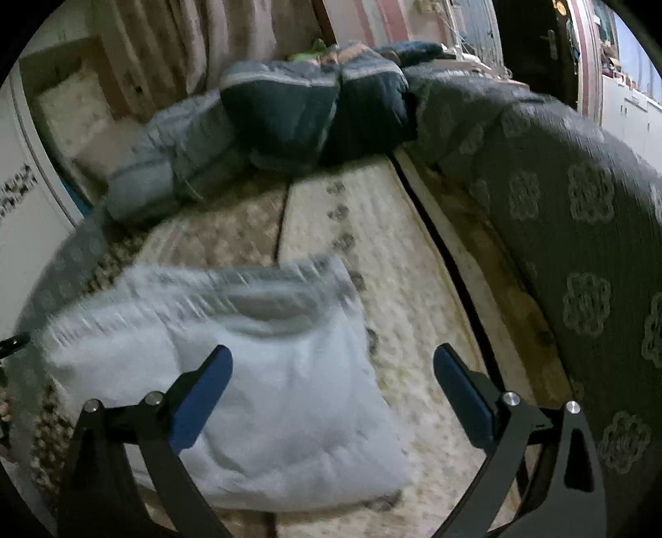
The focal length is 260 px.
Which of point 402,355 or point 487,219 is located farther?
point 487,219

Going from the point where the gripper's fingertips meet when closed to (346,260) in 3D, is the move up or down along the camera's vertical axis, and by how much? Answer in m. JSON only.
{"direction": "up", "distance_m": 0.062}

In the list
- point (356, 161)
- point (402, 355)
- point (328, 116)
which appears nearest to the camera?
point (402, 355)

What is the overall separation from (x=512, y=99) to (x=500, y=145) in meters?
0.108

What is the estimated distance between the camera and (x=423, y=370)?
11.35 inches

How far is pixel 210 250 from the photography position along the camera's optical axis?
1.939ft

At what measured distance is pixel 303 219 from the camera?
0.573m

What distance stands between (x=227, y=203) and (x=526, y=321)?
0.824 metres

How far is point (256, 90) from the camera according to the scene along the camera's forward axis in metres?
0.566

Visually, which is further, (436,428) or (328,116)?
(328,116)

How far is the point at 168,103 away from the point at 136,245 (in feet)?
4.058

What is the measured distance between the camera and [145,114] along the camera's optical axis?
1.222 metres

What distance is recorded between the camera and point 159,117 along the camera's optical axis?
88.0 centimetres

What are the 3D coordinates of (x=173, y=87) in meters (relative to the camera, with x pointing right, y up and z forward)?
(-1.095, 1.293, 1.140)

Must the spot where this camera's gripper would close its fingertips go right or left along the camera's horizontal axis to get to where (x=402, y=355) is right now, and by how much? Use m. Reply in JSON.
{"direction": "right", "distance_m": 0.092}

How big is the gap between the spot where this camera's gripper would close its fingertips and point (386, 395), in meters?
0.203

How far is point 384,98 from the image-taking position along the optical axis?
0.564m

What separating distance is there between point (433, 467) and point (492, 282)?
264mm

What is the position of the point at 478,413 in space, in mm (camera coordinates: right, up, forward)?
(49, -46, 64)

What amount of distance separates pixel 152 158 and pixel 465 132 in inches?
44.49

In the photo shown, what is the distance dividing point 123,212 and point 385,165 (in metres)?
1.106

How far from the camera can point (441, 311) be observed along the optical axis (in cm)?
33.2

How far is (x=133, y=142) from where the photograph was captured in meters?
0.824

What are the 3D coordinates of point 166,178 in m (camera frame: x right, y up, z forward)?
(-0.646, 0.375, 0.786)

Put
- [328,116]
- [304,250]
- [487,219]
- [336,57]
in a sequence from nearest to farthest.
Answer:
[487,219]
[304,250]
[328,116]
[336,57]

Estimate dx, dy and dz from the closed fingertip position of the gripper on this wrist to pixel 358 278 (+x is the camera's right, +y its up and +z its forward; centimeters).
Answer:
(4.4, 2.9, 28.8)
